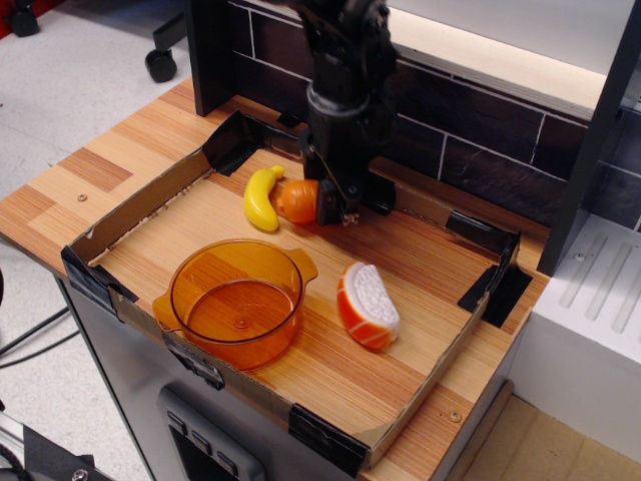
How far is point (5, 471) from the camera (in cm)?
25.8
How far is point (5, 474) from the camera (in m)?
0.257
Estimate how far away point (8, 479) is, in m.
0.256
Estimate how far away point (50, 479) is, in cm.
25.5
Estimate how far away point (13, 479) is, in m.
0.256
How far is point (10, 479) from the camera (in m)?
0.256
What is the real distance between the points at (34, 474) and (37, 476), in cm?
0.2
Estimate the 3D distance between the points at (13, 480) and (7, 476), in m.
0.004
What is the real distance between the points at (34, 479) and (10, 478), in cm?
1.0
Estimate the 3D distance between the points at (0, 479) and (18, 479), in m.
0.008
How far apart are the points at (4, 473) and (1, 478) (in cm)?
0.2
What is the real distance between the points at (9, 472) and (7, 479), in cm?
0.3
